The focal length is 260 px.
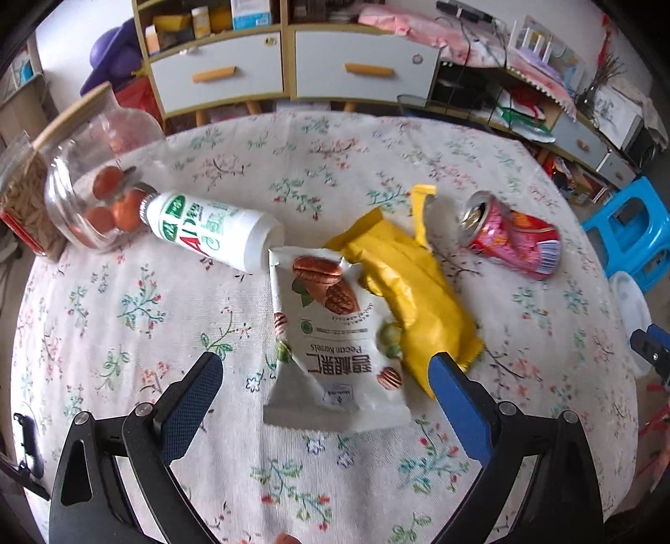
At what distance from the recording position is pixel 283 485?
0.335 ft

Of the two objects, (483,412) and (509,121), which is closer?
(483,412)

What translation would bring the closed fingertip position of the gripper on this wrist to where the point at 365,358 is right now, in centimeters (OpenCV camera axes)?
(2.0, 0.7, 0.0)

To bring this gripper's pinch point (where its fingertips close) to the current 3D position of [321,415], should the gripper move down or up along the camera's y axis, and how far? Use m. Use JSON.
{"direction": "down", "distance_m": 0.032}

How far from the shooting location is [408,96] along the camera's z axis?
0.55 meters

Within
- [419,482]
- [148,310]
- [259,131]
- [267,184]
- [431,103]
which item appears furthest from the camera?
[431,103]

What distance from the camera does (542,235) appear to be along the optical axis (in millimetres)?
146

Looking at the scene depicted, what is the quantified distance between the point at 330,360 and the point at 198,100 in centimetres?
75.8

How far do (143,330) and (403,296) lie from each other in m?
0.17

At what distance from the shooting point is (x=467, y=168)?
236 mm

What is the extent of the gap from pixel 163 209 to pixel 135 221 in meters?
0.05

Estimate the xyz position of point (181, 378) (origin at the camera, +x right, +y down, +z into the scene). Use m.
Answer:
(-0.087, 0.058, 0.126)

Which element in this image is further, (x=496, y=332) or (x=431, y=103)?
(x=431, y=103)

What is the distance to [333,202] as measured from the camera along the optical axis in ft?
0.64

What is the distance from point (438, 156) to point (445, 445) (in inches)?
10.60

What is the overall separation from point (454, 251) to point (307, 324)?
12.8cm

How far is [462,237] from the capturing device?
17.9 centimetres

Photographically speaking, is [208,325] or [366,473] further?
[208,325]

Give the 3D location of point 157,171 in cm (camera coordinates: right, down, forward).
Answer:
(-16.9, -10.8, 19.6)

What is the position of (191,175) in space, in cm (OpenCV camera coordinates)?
(-13.1, -10.0, 20.7)

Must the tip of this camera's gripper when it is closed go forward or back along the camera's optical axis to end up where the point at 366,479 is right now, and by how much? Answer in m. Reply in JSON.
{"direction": "back", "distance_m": 0.024}

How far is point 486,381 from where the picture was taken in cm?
13.5

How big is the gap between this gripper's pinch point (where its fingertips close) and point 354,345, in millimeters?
14

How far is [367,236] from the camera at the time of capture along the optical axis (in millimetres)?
169

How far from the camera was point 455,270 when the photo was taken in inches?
6.80

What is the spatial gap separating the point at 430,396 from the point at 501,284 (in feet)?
0.35

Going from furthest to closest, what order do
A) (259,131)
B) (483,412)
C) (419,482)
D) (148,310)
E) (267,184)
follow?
(259,131)
(267,184)
(148,310)
(419,482)
(483,412)
